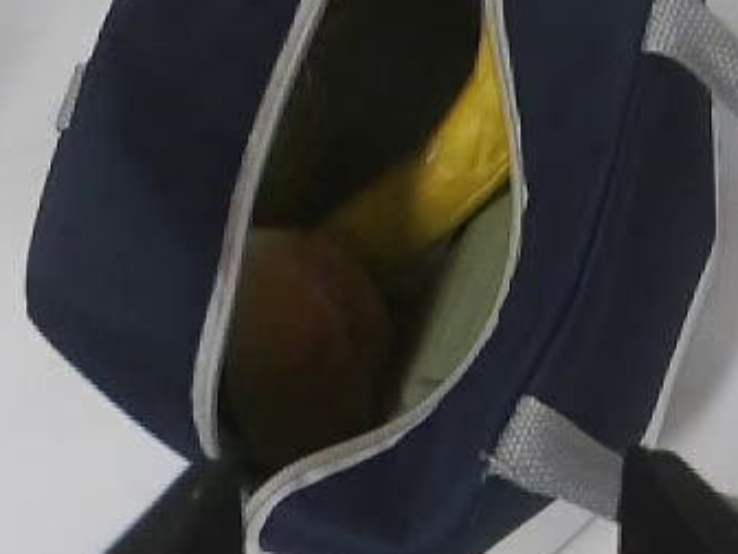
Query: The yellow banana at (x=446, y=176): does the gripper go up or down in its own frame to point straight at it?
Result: down
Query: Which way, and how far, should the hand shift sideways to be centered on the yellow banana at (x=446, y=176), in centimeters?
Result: 1.4 cm right
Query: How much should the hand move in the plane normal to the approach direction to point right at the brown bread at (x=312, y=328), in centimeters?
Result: 3.9 cm left, then 10.4 cm down
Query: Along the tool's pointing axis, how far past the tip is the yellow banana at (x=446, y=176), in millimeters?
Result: 313 mm
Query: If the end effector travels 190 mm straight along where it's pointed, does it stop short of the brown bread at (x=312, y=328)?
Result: yep
